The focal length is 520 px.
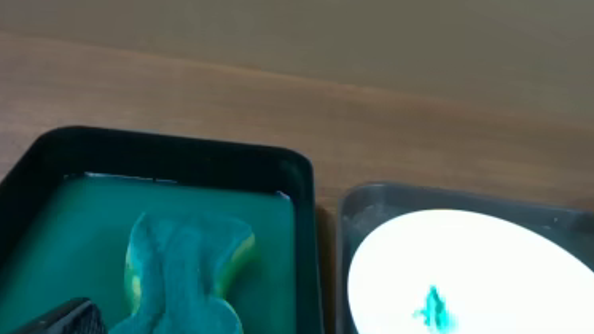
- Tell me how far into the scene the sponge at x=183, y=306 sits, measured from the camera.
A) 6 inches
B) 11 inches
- B) 11 inches
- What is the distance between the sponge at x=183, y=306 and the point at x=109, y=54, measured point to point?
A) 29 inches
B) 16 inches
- B) 16 inches
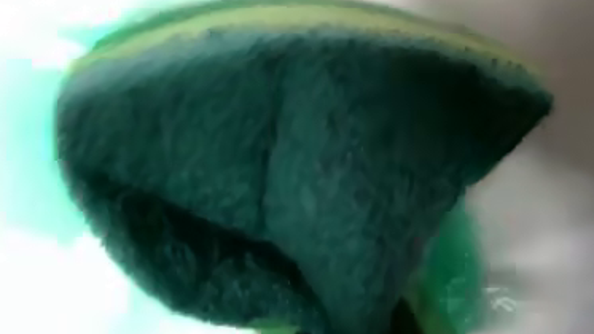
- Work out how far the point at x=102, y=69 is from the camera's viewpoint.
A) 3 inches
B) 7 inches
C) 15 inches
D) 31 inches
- A) 3 inches
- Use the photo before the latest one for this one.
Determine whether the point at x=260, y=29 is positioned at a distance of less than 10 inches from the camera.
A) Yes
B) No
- B) No
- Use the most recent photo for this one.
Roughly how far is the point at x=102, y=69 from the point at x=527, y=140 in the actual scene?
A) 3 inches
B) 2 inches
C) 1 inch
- A) 3 inches
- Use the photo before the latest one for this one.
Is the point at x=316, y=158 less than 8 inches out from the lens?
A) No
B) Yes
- A) No
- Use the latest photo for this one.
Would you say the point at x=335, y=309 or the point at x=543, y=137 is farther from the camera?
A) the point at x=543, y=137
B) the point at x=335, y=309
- A) the point at x=543, y=137
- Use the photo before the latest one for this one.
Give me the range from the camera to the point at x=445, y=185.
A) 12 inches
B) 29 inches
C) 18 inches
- C) 18 inches
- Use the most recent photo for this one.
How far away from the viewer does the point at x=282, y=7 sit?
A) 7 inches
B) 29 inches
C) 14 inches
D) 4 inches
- D) 4 inches
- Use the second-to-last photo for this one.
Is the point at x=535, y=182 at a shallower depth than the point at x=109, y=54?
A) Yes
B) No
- A) Yes
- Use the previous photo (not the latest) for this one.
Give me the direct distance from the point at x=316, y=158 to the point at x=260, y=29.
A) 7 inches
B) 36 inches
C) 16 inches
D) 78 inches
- A) 7 inches
